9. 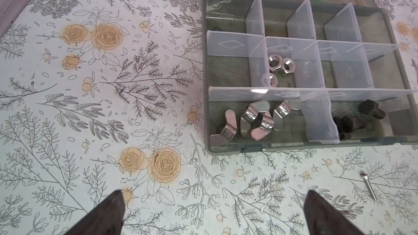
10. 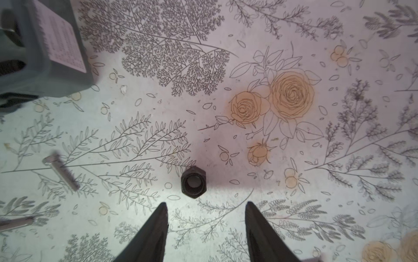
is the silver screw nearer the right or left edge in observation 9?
right
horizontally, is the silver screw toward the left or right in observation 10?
left
